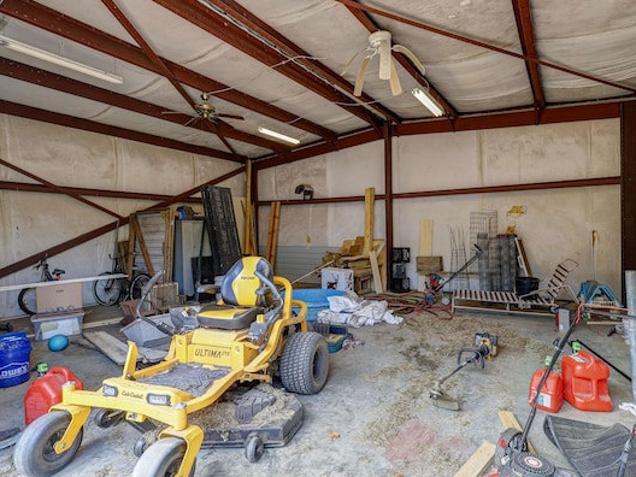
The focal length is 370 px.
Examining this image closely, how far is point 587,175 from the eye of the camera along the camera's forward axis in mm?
6358

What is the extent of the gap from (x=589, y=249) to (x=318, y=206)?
5797mm

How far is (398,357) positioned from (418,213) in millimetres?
4663

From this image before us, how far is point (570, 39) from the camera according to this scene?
413 centimetres

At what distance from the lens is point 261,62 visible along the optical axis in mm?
4875

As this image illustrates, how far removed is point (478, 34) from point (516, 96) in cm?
261

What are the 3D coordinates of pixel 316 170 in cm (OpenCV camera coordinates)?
(-3, -174, 949)

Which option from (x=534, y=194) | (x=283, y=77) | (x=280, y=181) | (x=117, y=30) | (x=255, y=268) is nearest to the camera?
(x=255, y=268)

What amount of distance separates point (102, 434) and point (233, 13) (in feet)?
12.7

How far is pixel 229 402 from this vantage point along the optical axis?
2542 mm

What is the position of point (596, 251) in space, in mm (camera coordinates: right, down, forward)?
(4900, 222, 6301)

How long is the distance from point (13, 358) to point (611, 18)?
21.7ft

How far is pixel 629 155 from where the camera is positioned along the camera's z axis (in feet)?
19.2

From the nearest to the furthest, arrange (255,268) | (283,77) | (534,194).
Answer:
(255,268) → (283,77) → (534,194)

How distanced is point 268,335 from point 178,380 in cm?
67

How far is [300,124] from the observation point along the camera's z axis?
25.9 ft

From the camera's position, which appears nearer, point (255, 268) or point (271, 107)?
point (255, 268)

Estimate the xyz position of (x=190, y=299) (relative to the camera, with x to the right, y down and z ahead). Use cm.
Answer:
(-249, 120, 743)

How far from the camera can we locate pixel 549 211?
6.67m

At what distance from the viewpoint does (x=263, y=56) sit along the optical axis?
15.8 ft

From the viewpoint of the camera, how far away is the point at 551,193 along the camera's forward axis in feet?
21.9

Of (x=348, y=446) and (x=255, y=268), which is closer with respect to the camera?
(x=348, y=446)

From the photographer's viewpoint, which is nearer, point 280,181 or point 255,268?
point 255,268
